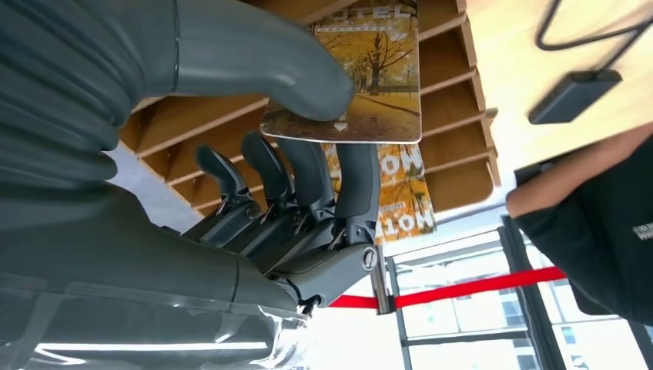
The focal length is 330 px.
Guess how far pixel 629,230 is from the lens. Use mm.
615
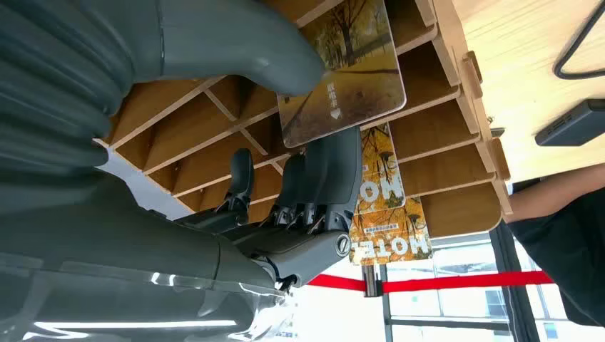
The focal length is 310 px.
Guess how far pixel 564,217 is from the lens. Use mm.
631
